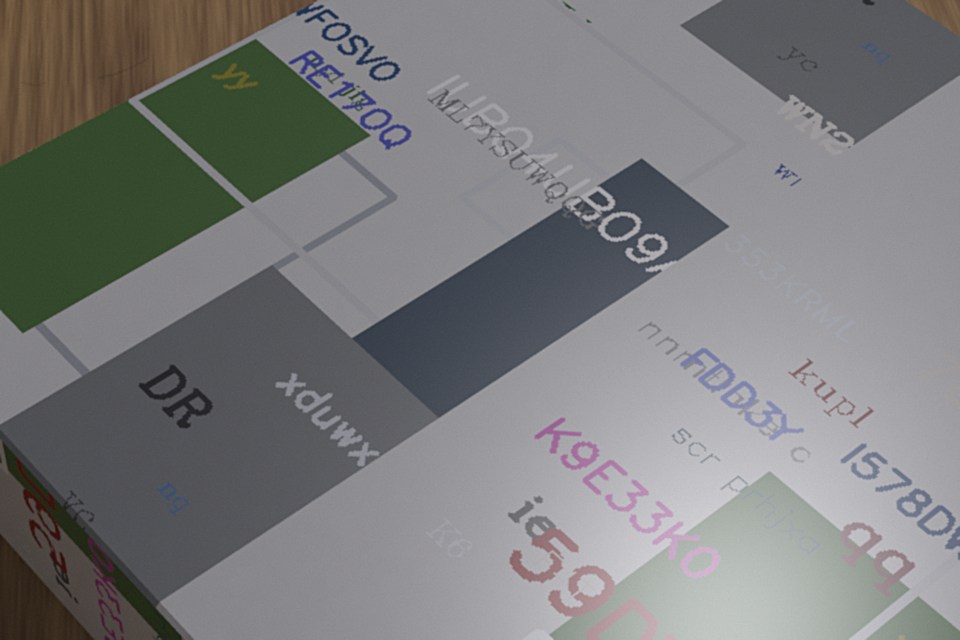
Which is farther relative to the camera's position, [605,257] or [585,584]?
[605,257]

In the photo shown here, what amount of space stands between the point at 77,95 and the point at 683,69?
0.419 ft

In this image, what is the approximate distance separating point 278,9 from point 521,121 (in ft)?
0.31

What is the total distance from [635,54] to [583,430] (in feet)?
0.30

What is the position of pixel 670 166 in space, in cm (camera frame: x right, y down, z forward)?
(3.4, -2.8, 38.7)

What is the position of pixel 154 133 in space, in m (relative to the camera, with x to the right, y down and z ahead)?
(-0.058, -0.034, 0.388)

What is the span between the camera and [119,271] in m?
0.36

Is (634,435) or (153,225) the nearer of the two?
(634,435)

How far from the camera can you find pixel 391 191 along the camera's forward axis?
38.0 centimetres

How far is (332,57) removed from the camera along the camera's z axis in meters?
0.40

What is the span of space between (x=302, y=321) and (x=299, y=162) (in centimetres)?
3.8

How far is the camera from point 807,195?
383mm

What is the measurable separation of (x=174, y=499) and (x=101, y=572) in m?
0.02

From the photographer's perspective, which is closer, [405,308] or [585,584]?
[585,584]

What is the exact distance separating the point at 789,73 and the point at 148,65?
136 millimetres

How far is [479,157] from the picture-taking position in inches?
15.22

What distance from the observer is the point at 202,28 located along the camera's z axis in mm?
460

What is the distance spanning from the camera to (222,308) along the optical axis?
1.182ft

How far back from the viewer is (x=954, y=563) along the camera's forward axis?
33.1 cm

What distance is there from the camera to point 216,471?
0.34 metres

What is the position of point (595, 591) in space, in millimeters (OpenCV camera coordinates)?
(17, 41, 325)
